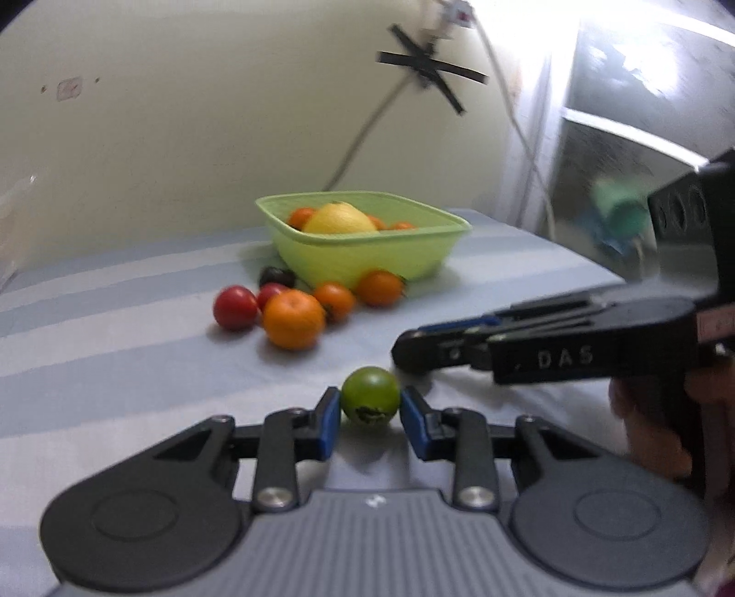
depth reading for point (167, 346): 0.200 m.
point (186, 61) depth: 0.275 m.
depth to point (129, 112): 0.271 m.
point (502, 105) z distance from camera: 0.561 m.
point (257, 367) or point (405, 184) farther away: Point (405, 184).
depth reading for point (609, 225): 0.544 m.
